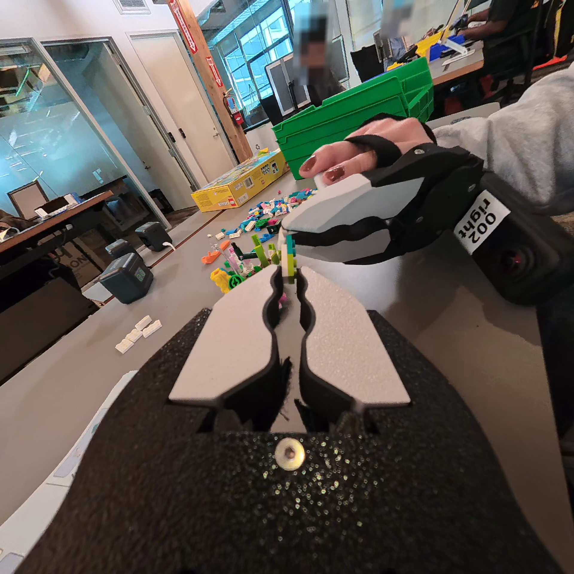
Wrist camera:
checking depth order, the yellow box seen at (239, 183) or the grey table seen at (155, 310) nearer the camera? grey table
How far off is the grey table seen at (155, 310) from the spot at pixel (112, 201) in m? Just the number. 4.243
What distance is the spot at pixel (112, 201) from the camera at in m? Just the number. 3.595
How far does the spot at pixel (451, 73) lie from the point of view of this shot in m? Just the number. 1.231
Estimate depth: the spot at pixel (100, 205). Answer in m. Just the number. 1.559
Please report the distance between the lens and the spot at pixel (386, 240). Answer in m. Just the number. 0.188
Work out how far the spot at pixel (258, 360) is from the camera's viewpoint. Answer in m. Just the number. 0.074
Give me the depth of the spot at pixel (352, 47). Answer in m. Just the number. 4.272
